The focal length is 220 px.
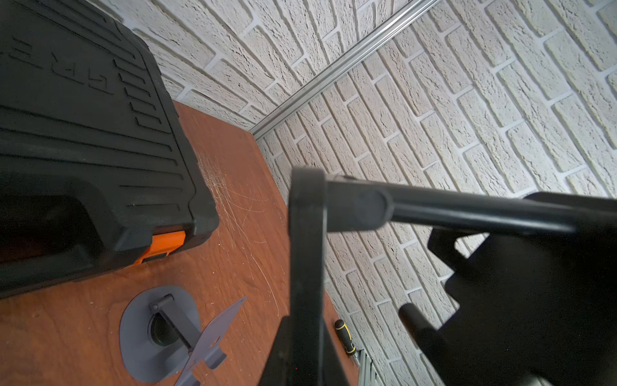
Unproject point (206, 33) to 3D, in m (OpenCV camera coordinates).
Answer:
(-0.171, -0.272, 0.381)

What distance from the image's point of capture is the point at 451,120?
1.807ft

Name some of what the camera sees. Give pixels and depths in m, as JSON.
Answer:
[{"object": "yellow-black screwdriver", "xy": [346, 335], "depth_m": 0.544}]

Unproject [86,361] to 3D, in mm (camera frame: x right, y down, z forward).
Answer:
(-172, 121, 171)

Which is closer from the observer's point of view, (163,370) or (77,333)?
(77,333)

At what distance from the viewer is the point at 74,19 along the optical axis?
8.31 inches

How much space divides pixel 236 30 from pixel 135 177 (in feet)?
1.145

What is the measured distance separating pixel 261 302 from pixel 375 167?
44.4cm

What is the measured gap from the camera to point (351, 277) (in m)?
0.639

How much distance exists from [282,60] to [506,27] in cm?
53.4

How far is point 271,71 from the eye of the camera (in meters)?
0.536

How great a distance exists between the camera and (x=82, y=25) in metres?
0.217

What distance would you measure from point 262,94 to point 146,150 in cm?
43.9

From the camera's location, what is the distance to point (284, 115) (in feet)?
2.228

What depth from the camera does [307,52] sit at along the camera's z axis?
543 millimetres

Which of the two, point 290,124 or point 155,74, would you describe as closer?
point 155,74

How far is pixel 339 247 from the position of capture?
0.650 meters

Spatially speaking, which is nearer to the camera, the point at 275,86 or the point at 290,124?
the point at 275,86
